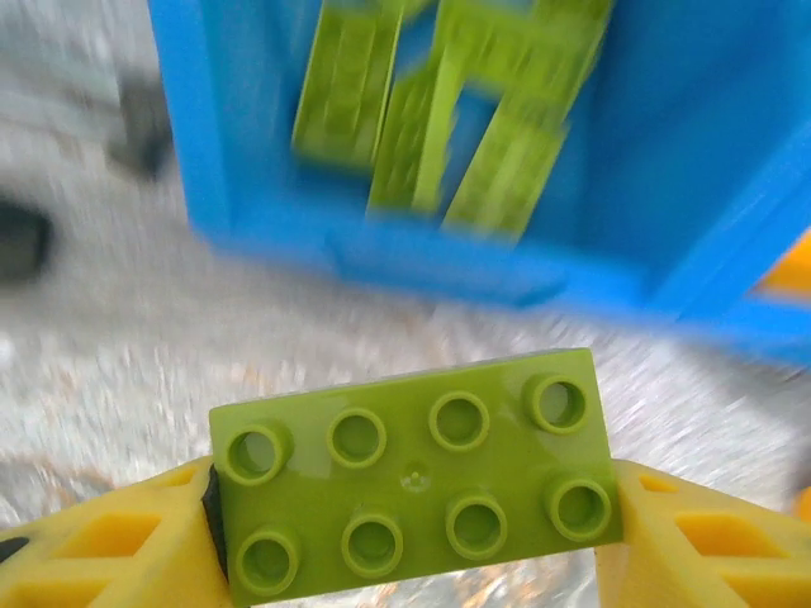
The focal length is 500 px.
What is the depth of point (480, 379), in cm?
8.2
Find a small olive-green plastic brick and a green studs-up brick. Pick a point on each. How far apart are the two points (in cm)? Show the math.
Small olive-green plastic brick: pixel (342, 107), depth ≈ 18.9 cm
Green studs-up brick: pixel (454, 469), depth ≈ 7.9 cm
Offset in the image plane ≈ 10.7 cm
Depth offset = 18.9 − 7.9 = 11.0 cm
Distance = √(offset in the image plane² + depth offset²) = √(10.7² + 11.0²) = 15.3 cm
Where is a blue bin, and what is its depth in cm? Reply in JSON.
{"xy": [677, 195], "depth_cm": 14.9}
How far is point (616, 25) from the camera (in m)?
0.213
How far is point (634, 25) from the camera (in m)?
0.198
